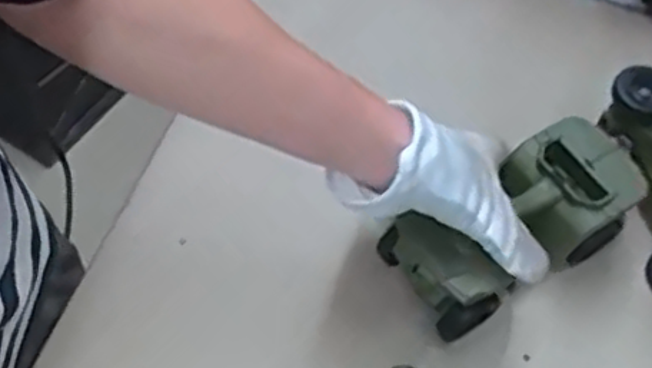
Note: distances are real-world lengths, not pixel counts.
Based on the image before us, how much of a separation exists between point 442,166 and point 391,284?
13.8 centimetres

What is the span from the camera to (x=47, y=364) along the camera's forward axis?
0.572 m

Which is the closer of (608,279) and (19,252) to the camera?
(19,252)

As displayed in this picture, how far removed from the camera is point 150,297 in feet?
1.973

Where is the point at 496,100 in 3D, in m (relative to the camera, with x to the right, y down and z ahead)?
(0.155, -0.075, 0.792)

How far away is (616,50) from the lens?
2.486ft

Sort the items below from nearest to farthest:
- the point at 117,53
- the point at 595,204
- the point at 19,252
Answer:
the point at 117,53 < the point at 19,252 < the point at 595,204

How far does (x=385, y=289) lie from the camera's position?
0.598 metres

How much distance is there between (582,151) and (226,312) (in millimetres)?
269

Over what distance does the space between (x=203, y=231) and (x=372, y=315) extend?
132mm

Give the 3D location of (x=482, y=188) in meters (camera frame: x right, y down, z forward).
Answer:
(0.092, 0.002, 0.514)

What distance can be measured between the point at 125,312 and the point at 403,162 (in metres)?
0.240

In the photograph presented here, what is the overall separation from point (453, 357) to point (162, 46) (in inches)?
12.27

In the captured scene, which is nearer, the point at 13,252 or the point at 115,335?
the point at 13,252

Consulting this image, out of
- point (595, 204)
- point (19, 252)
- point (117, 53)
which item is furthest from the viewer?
point (595, 204)

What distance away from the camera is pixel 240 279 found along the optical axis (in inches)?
24.07

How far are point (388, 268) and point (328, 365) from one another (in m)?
0.078

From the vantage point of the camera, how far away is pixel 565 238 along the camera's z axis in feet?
1.917

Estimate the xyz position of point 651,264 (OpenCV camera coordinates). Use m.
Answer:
(0.228, 0.056, 0.620)

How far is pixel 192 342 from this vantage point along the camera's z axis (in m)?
0.598

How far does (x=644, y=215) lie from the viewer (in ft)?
2.095

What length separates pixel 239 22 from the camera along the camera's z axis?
43.5 centimetres

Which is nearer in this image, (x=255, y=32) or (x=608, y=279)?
(x=255, y=32)
